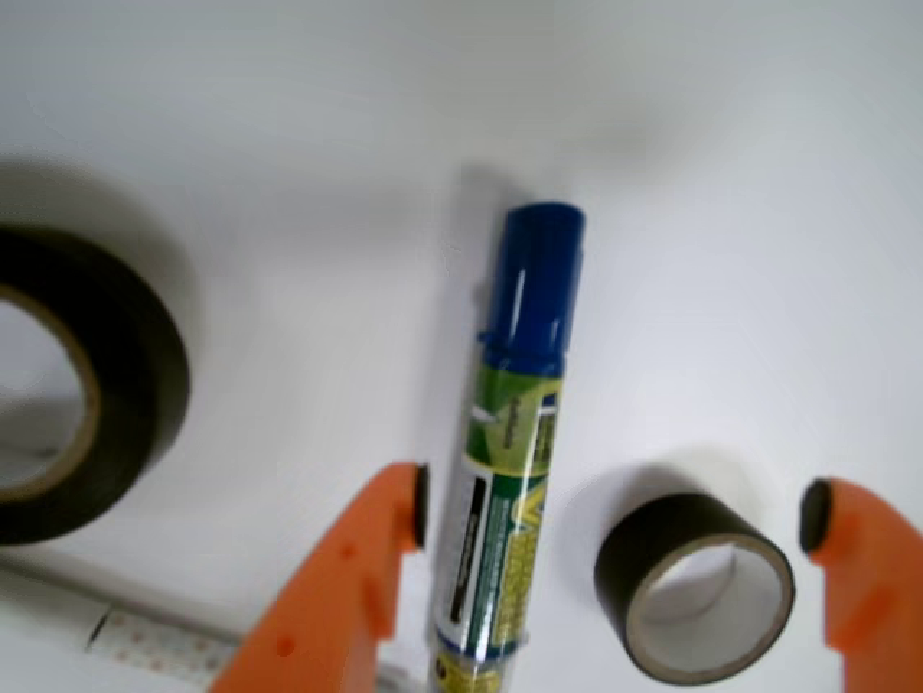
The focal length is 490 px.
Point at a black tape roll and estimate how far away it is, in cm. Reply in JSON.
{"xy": [113, 328], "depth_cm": 9.0}
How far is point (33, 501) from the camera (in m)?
0.093
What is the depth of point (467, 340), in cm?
11.6
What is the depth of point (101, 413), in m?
0.091
